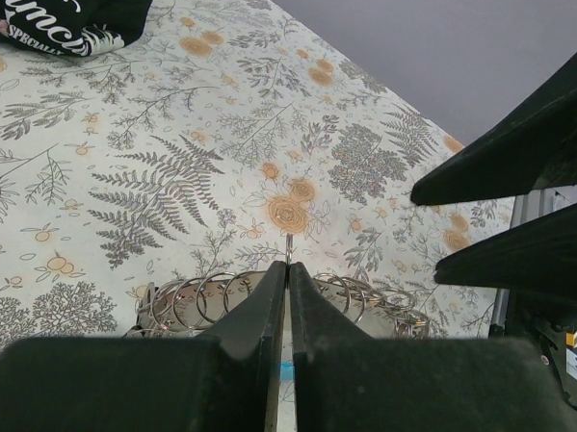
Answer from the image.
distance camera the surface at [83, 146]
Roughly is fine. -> 32 centimetres
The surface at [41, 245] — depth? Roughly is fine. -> 26 centimetres
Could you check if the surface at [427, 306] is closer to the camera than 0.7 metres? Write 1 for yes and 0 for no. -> 1
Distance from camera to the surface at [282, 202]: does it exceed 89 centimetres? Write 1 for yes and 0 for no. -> 0
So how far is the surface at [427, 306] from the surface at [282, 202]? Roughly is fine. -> 18 centimetres
